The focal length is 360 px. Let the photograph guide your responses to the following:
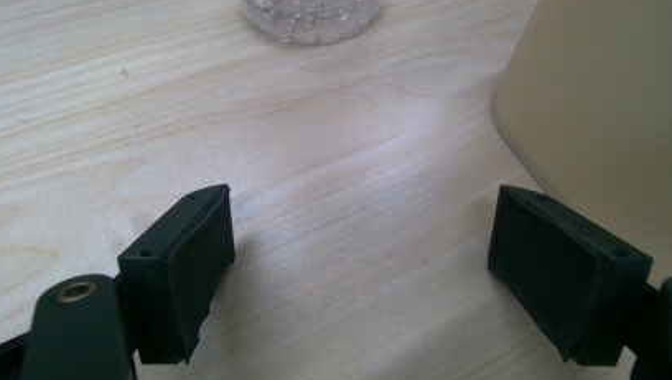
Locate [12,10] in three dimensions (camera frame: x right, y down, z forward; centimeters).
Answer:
(-14.7, -8.2, 16.1)

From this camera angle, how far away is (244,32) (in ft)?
0.506

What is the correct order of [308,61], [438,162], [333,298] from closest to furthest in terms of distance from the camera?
[333,298] → [438,162] → [308,61]

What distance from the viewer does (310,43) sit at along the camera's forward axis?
5.80 inches

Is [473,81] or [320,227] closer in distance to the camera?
[320,227]

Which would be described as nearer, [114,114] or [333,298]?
[333,298]

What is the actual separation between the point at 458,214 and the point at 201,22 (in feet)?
0.445

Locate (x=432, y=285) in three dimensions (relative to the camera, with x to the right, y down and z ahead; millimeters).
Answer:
(28, 28, 105)

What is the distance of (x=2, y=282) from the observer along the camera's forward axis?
104 millimetres

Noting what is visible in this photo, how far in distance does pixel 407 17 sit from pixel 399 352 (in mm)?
138

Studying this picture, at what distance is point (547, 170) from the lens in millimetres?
117

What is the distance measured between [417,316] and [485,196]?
0.150 ft

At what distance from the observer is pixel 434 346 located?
98mm

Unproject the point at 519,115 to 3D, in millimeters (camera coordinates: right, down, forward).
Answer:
(62, -25, 121)

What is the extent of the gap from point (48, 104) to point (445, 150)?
150mm

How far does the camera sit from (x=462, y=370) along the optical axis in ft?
0.313

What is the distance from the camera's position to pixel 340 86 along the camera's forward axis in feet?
0.458

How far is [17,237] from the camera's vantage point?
0.110m

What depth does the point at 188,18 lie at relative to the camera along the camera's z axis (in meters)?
0.159

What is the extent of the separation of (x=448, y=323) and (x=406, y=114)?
74 millimetres

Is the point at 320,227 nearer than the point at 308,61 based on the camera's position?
Yes

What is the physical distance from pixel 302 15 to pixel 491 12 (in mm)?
85

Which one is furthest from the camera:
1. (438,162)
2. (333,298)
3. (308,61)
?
(308,61)
